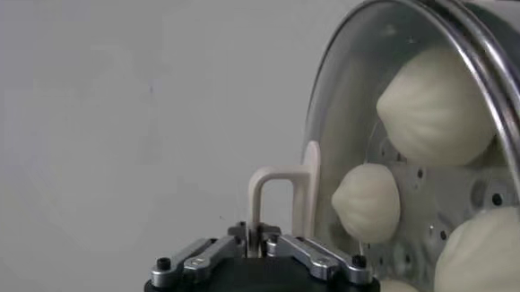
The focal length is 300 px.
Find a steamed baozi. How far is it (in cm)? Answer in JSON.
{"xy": [436, 104], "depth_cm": 16.4}
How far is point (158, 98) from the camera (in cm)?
53.5
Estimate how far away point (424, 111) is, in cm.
16.8
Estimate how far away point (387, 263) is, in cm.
27.9
